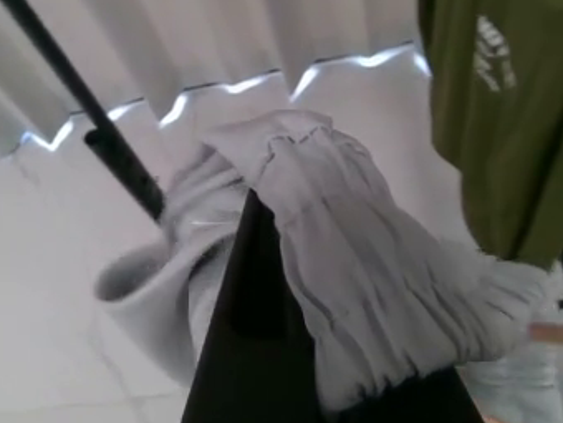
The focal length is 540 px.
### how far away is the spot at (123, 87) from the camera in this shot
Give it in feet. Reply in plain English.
I'd estimate 5.0 ft.

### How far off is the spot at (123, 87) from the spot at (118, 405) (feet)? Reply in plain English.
About 2.8 ft, straight-line.

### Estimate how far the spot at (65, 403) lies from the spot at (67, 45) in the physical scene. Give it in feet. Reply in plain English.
2.9 ft

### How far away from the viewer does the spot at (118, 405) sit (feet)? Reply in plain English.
4.0 ft, roughly.

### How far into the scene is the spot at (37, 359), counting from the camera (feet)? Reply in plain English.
About 4.3 ft from the camera.

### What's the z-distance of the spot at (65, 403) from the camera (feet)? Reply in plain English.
Somewhere near 4.1 ft.

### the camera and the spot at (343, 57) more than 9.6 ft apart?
No.

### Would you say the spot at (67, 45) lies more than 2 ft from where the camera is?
Yes.

